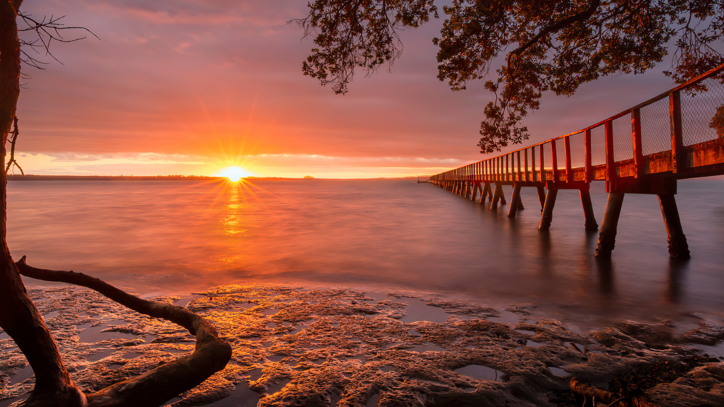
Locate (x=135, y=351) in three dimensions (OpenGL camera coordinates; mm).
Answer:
(-2593, -1684, -4248)

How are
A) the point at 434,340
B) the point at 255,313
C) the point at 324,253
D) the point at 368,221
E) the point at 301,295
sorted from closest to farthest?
the point at 434,340 < the point at 255,313 < the point at 301,295 < the point at 324,253 < the point at 368,221

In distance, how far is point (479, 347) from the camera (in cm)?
455

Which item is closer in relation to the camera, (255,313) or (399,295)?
(255,313)

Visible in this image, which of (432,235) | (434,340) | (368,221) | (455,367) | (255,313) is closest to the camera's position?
(455,367)

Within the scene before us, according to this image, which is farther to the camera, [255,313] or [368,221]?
[368,221]

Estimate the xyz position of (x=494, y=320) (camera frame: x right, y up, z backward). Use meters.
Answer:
(1.85, -1.66, -5.73)

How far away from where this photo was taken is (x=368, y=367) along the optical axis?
3931 mm

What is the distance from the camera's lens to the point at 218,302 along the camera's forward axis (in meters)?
6.44

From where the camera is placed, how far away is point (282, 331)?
16.4 ft

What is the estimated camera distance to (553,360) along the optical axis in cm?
423

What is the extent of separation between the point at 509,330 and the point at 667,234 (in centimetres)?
844

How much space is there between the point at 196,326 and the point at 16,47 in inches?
77.0

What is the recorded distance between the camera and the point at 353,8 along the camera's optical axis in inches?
318

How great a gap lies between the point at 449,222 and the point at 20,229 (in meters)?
22.1

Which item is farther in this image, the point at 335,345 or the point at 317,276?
the point at 317,276

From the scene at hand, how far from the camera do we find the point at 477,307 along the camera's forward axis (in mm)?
6482

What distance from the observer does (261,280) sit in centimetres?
867

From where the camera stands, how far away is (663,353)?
4.56 meters

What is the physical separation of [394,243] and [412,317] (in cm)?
848

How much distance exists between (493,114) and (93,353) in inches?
373

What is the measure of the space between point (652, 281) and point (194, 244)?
13311mm

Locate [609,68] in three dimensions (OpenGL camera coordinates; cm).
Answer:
(602, 331, -996)
